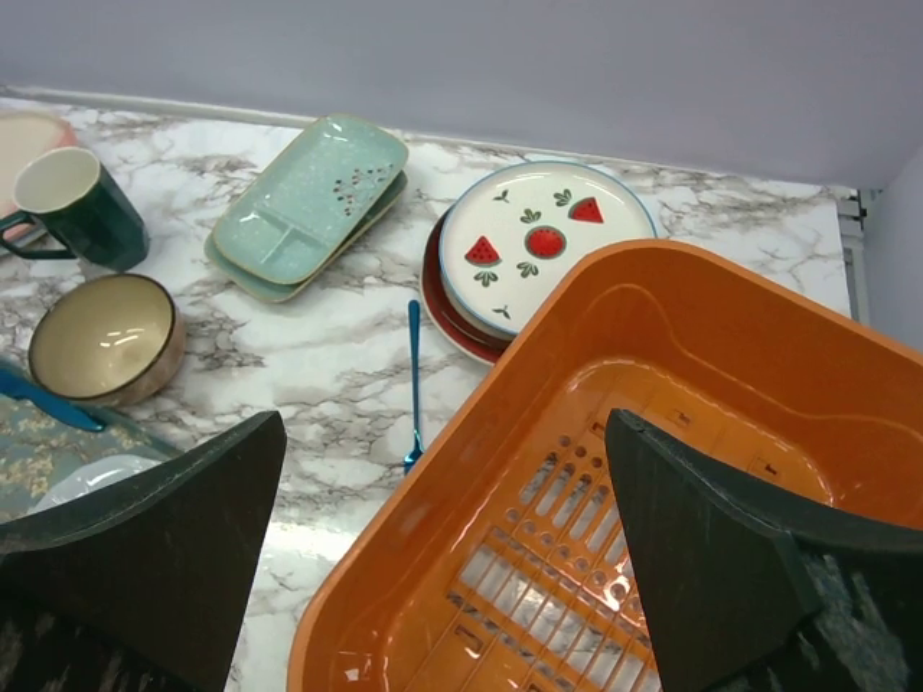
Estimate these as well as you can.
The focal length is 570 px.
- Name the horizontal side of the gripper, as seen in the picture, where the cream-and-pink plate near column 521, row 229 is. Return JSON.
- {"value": "right"}
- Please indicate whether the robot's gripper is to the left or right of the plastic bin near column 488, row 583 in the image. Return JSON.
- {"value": "left"}
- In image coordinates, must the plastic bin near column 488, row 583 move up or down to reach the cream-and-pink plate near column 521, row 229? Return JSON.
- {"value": "up"}
